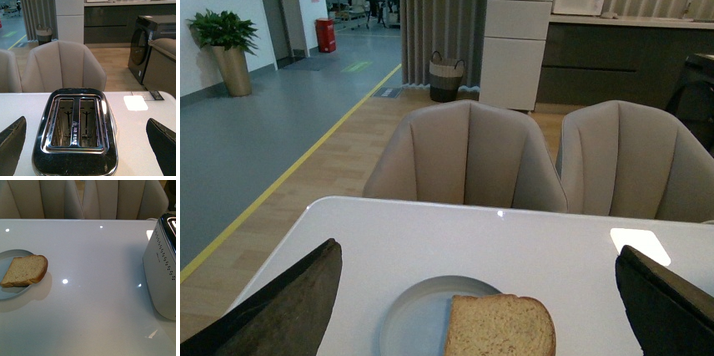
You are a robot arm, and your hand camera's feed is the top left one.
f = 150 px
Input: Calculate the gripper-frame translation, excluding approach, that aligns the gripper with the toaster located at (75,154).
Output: 0.006 m to the left and 0.144 m down.
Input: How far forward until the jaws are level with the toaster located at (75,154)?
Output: The toaster located at (75,154): 0.079 m.
